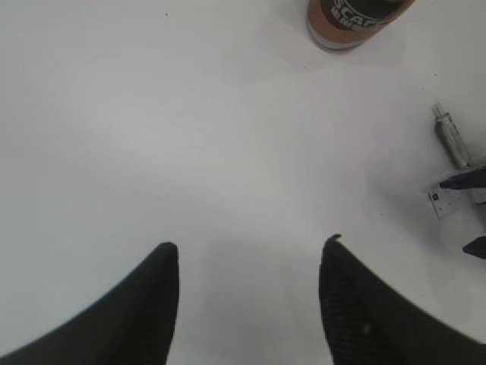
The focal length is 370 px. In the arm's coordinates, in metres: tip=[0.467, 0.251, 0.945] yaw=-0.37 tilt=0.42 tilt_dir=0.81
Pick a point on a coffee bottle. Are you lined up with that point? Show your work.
Coffee bottle: pixel (342, 24)
Where the gripper would land: (209, 213)
Error right in the picture ≈ 0.089 m
Error up in the picture ≈ 0.138 m
Picture right, in the arm's axes = (cos(yaw), sin(yaw)) = (cos(-0.37), sin(-0.37)) = (0.932, -0.362)
Picture up, in the arm's axes = (-sin(yaw), cos(yaw)) = (0.362, 0.932)
Move = error right × picture right + error up × picture up = 0.089 × (0.932, -0.362) + 0.138 × (0.362, 0.932) = (0.133, 0.096) m
Target = tip + move = (0.467, 0.251) + (0.133, 0.096) = (0.600, 0.347) m
Distance to move = √(0.133² + 0.096²) = 0.164 m
Lined up (within 0.02 m)? 0.164 ≥ 0.02, so no
